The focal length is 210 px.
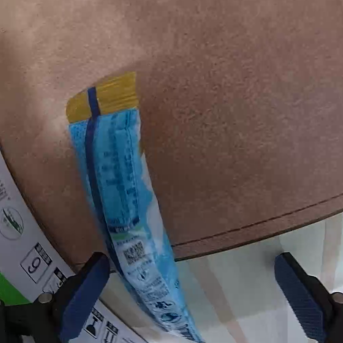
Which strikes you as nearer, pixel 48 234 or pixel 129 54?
pixel 129 54

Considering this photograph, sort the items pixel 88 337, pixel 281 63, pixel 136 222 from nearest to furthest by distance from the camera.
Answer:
pixel 281 63
pixel 136 222
pixel 88 337

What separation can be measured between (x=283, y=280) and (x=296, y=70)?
10.1 cm

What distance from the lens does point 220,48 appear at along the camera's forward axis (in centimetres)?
6.4

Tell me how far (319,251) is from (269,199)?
0.184 ft

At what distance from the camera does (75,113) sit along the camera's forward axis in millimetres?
79

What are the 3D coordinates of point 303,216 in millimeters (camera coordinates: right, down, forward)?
(64, 21, 84)

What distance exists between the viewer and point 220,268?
104mm

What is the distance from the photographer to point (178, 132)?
0.257ft

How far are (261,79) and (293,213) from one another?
2.42 inches

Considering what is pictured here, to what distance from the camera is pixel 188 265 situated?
105mm

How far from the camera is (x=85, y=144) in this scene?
0.077 metres

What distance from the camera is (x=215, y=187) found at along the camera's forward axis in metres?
0.085

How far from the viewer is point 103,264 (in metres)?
0.103

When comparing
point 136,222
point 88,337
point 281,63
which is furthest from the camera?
point 88,337

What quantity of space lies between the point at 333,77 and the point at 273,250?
90 mm

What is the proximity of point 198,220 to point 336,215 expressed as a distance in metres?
0.075

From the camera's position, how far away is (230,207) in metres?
0.087

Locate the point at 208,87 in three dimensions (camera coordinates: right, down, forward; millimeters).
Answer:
(13, -30, 70)

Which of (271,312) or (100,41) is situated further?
(271,312)

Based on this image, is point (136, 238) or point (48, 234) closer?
point (136, 238)

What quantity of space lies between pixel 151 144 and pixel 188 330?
123 mm

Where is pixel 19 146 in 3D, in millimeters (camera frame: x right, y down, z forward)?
(-84, -16, 92)
